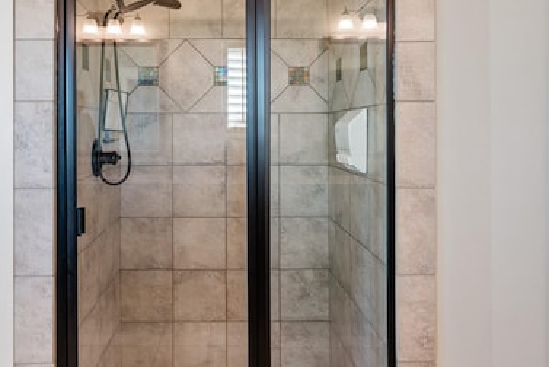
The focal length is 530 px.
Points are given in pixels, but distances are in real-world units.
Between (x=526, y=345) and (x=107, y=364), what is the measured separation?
57.4 inches

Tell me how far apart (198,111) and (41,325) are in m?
0.91

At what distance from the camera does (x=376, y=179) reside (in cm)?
188

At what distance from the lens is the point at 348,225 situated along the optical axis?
191cm

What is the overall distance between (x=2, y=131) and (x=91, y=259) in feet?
1.75

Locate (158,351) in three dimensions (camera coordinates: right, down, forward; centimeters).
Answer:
(-42, 60, 187)

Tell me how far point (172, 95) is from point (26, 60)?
0.50 metres

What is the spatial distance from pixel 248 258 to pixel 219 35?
79 cm

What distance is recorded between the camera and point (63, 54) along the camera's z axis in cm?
180

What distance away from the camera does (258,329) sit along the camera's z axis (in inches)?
72.8

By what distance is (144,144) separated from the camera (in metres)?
1.86

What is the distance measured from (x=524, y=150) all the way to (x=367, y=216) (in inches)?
22.1

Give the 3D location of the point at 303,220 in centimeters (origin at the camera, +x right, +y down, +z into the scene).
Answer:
(10, 13, 188)

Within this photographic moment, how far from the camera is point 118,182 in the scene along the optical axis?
187cm

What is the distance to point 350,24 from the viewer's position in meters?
1.89

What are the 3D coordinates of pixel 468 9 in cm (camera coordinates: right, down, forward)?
(66, -59, 184)

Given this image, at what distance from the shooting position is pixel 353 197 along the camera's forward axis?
1903 millimetres

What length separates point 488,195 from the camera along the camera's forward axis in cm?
185
